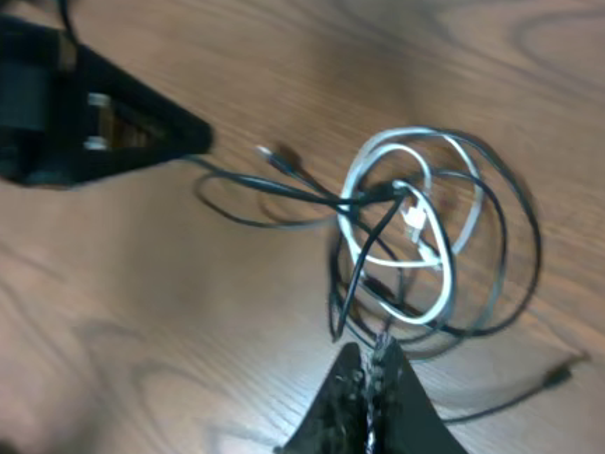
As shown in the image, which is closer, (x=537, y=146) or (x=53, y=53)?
(x=53, y=53)

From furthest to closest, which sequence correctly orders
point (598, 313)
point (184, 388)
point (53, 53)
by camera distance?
point (184, 388) > point (598, 313) > point (53, 53)

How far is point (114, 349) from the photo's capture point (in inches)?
20.75

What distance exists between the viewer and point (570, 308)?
334 millimetres

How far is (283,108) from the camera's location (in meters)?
0.492

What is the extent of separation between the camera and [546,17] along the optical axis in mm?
385

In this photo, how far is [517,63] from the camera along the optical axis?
389mm

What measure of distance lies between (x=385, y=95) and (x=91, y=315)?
41.2 centimetres

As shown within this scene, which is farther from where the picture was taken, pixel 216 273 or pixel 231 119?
pixel 231 119

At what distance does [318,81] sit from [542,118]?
227 mm

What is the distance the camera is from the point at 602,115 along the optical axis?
349 mm

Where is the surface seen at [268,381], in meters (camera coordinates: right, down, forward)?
(-0.031, 0.145, 0.436)

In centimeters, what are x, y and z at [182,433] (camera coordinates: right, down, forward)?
(-11.6, 20.4, 46.8)

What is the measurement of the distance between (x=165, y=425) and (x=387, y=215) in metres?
0.307

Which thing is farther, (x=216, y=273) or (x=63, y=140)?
(x=216, y=273)

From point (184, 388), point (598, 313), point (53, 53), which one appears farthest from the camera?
point (184, 388)

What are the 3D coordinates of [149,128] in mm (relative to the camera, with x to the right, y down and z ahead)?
(-81, -53, 253)

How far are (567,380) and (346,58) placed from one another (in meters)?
0.362

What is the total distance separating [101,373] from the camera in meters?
0.528

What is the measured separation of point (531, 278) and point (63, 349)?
20.28 inches

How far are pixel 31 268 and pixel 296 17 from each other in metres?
0.452

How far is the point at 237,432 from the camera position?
0.441m

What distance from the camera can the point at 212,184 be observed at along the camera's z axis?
1.685ft
